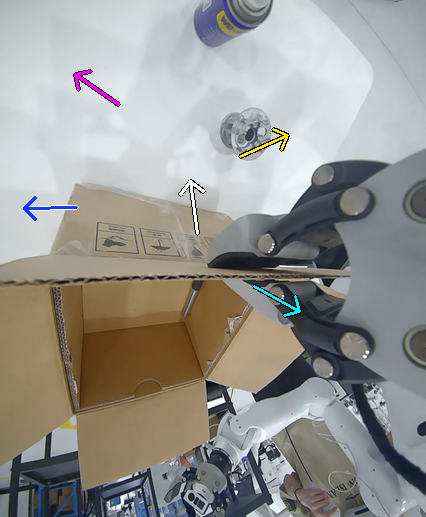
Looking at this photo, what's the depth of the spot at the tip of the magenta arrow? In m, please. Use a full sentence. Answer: In this image, the depth of the spot at the tip of the magenta arrow is roughly 0.176 meters.
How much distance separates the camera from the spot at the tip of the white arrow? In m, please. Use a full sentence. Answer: The spot at the tip of the white arrow is at a depth of 0.301 meters.
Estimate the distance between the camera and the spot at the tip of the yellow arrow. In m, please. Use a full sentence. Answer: In camera coordinates, the spot at the tip of the yellow arrow has a depth of 0.308 meters.
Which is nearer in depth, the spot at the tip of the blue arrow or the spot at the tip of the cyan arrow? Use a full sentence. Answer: In this photo, of the spot at the tip of the blue arrow and the spot at the tip of the cyan arrow, the one closer to the camera is the spot at the tip of the cyan arrow.
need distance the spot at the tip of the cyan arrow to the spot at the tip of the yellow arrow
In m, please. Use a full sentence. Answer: The actual distance between the spot at the tip of the cyan arrow and the spot at the tip of the yellow arrow is close to 0.344 meters.
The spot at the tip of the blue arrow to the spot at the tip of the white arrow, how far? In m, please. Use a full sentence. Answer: The 3D distance between the spot at the tip of the blue arrow and the spot at the tip of the white arrow comes to 0.230 meters.
